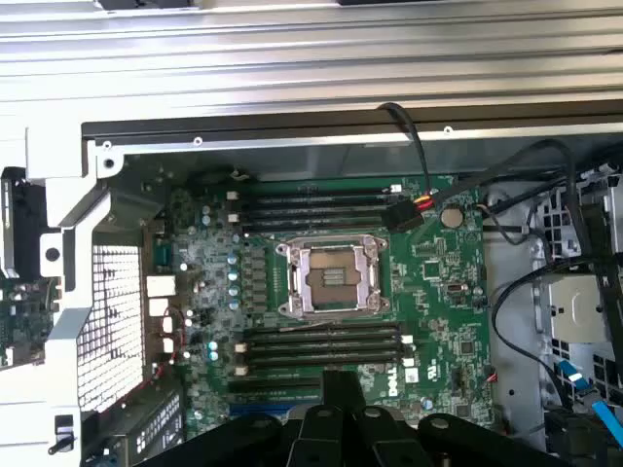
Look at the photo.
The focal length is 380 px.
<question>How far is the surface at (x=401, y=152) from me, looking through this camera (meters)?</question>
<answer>0.244</answer>
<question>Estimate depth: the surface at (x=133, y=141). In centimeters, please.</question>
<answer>20.9</answer>
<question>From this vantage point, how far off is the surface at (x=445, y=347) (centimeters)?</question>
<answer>35.4</answer>
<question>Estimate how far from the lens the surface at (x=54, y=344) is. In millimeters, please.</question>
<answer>202</answer>
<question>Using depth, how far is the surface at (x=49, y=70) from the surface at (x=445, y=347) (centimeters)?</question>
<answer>47.7</answer>
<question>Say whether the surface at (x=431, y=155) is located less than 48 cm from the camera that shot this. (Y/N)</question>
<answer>Y</answer>
